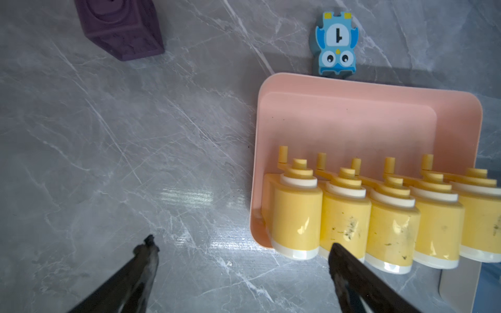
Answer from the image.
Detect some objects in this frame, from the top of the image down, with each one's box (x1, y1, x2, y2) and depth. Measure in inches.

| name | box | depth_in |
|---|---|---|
| purple cube block | [75, 0, 165, 61] | 6.6 |
| blue owl toy | [309, 12, 359, 78] | 8.3 |
| pink plastic tray | [250, 73, 482, 248] | 9.3 |
| yellow toy coffee grinder | [261, 146, 323, 260] | 6.1 |
| yellow toy coffee grinder | [315, 153, 371, 262] | 6.2 |

